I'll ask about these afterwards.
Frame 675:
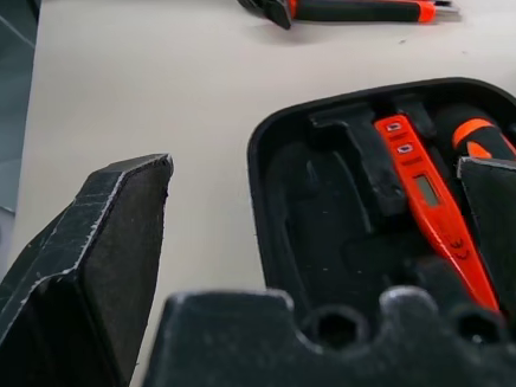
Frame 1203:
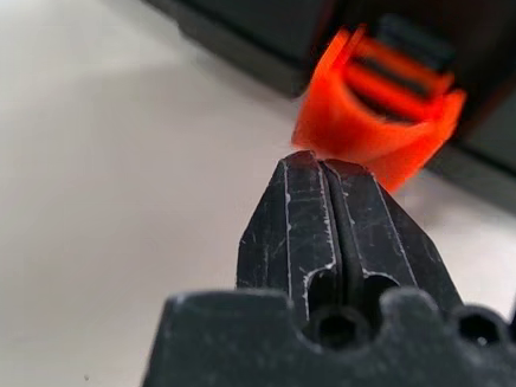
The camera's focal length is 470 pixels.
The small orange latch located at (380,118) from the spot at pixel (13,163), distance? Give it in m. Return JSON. {"result_m": 0.10}
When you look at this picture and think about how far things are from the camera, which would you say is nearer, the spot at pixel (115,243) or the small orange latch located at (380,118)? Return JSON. {"result": "small orange latch located at (380,118)"}
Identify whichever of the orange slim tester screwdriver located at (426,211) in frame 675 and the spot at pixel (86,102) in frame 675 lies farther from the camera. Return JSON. {"result": "spot at pixel (86,102) in frame 675"}
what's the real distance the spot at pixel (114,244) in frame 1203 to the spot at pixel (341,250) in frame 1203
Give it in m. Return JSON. {"result_m": 0.07}
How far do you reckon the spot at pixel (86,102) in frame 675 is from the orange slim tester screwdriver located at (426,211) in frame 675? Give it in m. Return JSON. {"result_m": 0.19}
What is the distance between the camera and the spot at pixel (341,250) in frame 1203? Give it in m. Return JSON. {"result_m": 0.07}
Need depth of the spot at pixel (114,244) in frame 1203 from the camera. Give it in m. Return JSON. {"result_m": 0.12}
